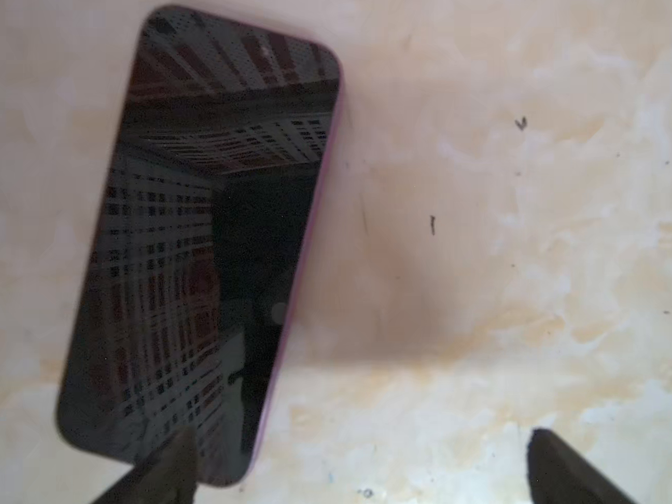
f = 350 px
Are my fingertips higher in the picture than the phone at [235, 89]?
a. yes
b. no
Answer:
b.
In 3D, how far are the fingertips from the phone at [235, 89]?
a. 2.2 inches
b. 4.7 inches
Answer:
b.
